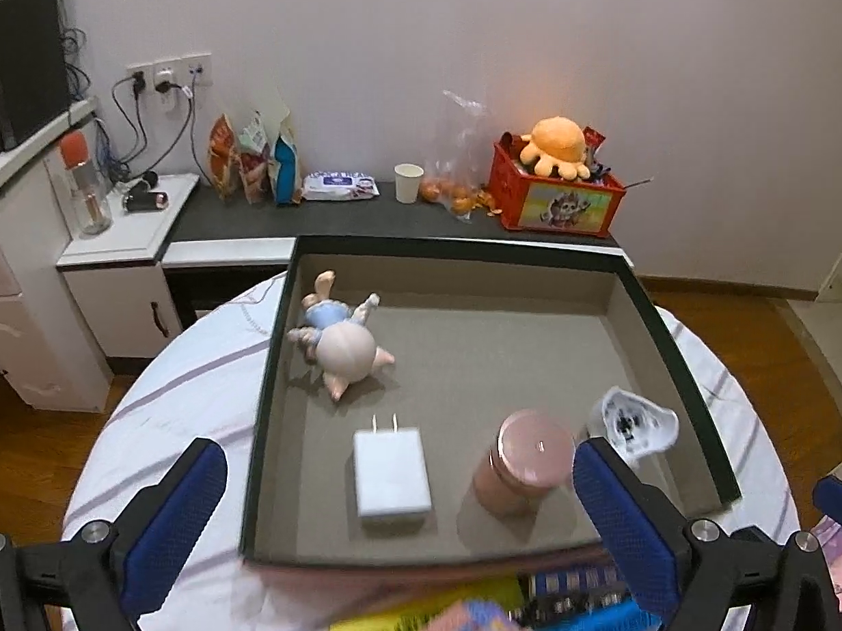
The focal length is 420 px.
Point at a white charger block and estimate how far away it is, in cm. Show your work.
Location: (389, 457)
Edge pixels: (355, 476), (426, 473)
Size in the image = sqrt((426 - 355)^2 + (476 - 473)^2) = 71 px
Actual size ≈ 3.9 cm
Distance = focal length * actual size / size in the image = 420 * 3.9 / 71 = 23.1 cm
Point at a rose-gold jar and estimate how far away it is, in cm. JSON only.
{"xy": [529, 457], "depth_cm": 20.0}
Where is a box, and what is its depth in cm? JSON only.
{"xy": [529, 202], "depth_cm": 99.4}
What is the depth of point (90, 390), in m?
0.946
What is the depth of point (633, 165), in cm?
115.8
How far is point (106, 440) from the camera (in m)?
0.237
